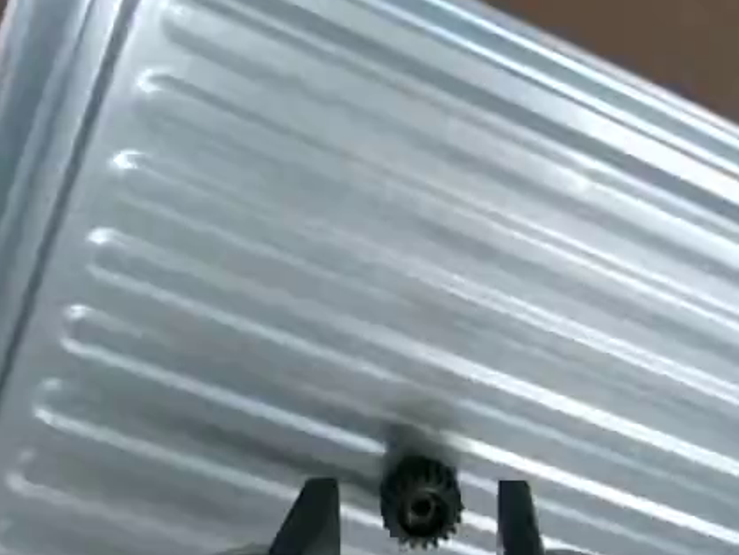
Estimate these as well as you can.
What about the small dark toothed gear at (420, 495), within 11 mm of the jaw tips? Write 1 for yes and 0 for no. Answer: 0
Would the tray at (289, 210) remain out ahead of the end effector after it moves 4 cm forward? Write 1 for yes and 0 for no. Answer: 0
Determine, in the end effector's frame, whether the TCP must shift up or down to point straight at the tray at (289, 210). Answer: up
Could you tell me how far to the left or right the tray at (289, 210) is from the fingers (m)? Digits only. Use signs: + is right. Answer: -0.033
